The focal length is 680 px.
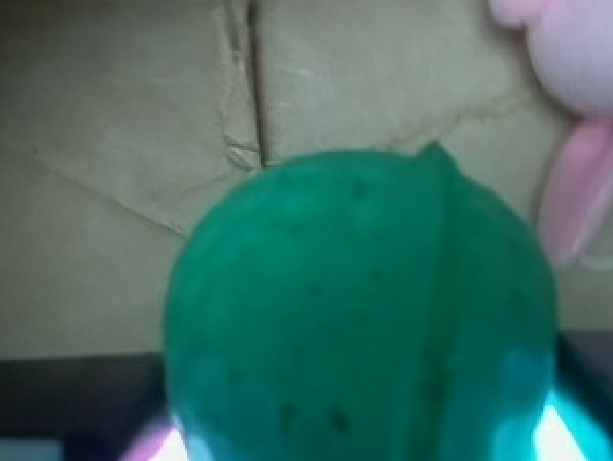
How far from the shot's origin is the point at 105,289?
0.528 feet

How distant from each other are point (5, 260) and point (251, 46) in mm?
76

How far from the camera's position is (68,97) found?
155mm

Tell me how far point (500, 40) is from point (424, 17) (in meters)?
0.018

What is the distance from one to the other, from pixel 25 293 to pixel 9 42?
0.190ft

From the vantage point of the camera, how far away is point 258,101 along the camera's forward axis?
15.5 cm

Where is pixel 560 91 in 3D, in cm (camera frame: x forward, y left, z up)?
(13.5, -5.2, 2.8)

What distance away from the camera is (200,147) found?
0.156 m

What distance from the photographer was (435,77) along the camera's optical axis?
15.2 centimetres

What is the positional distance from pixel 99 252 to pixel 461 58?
0.095 m

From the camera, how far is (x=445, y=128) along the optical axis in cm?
15.5

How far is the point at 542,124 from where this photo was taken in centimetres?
15.4

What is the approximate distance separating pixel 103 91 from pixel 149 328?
5.6 centimetres

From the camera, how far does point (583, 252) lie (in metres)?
0.140

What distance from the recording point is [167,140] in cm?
15.6

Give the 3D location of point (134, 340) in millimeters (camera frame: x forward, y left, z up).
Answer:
(162, 40, -26)

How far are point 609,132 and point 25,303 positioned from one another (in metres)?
0.137

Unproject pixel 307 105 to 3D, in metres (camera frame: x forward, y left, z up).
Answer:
(0.155, 0.000, 0.028)
